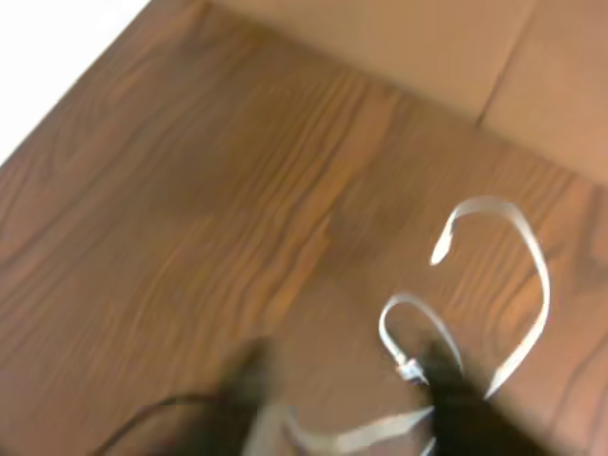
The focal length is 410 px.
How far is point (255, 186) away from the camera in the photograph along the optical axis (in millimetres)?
415

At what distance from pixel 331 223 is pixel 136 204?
200 millimetres

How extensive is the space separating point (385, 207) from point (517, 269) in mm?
130

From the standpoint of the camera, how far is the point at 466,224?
0.371m

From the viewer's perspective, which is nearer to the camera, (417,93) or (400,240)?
(400,240)

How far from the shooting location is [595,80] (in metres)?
0.280

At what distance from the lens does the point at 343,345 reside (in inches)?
14.00

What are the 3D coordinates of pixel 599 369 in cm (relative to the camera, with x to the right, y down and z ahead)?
(24.3, 11.6, 31.8)

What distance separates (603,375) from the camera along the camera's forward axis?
31.6 cm

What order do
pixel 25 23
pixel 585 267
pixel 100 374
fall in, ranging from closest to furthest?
1. pixel 585 267
2. pixel 100 374
3. pixel 25 23

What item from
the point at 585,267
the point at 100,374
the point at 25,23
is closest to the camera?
the point at 585,267

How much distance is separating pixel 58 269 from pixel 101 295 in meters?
0.056

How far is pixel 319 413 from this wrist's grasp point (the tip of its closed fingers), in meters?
0.275

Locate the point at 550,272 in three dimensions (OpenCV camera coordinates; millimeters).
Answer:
(218, 40, 346)

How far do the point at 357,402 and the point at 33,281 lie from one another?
1.084 feet

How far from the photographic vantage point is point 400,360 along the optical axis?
34.4cm

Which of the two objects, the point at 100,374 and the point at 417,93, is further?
the point at 417,93

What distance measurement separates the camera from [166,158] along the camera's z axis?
44.0 centimetres

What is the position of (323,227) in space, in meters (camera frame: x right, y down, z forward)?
(0.020, -0.001, 0.391)

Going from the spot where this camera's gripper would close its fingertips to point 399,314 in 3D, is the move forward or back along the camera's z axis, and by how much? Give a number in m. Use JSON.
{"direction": "forward", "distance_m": 0.261}

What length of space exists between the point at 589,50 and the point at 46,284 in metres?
0.501

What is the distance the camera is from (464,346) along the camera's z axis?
0.340 m

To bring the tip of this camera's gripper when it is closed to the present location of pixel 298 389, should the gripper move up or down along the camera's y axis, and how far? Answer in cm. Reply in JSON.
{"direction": "down", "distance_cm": 10.3}

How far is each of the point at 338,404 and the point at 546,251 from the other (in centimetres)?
22.7

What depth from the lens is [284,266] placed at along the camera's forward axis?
1.264 feet

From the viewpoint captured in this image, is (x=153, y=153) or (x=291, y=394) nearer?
(x=291, y=394)

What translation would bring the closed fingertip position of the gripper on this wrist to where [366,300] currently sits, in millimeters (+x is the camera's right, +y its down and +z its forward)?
(50, 30, 269)
